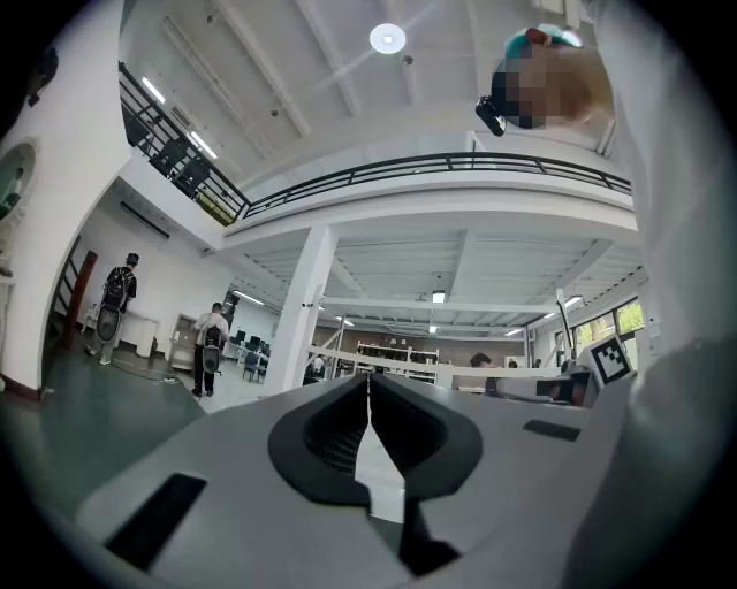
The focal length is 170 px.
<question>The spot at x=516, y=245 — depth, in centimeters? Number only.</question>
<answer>183.5</answer>
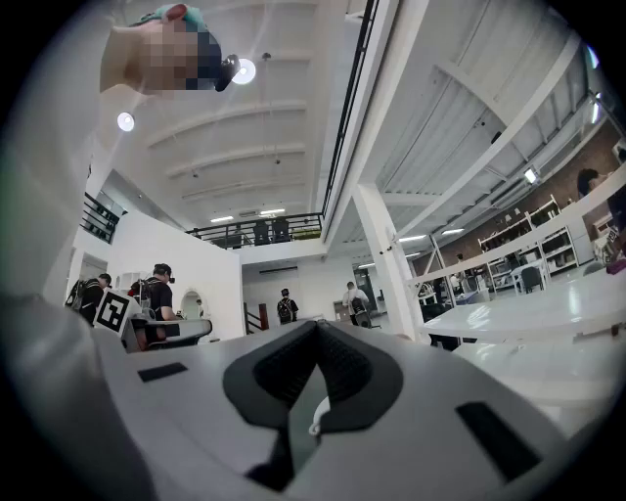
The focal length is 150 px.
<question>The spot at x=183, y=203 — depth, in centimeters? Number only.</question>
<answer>559.6</answer>
